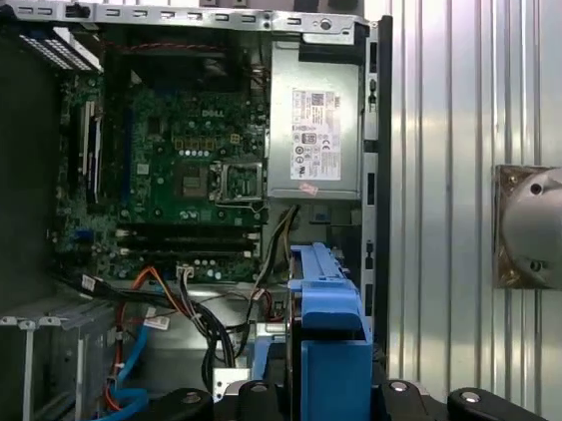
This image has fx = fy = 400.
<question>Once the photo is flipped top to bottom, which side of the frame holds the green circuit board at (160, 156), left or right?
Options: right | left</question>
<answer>left</answer>
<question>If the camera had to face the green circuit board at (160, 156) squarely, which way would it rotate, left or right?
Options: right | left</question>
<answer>left</answer>
